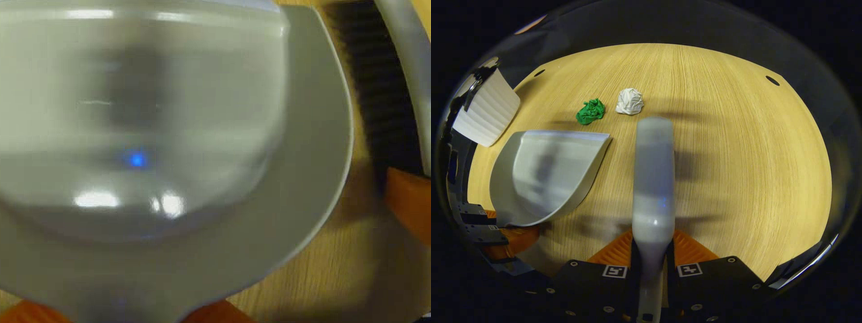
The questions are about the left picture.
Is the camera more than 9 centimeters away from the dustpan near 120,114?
yes
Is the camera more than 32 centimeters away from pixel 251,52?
no
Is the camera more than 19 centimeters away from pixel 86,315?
no
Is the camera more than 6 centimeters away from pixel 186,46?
yes
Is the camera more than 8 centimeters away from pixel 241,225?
yes
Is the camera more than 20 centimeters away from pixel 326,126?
no
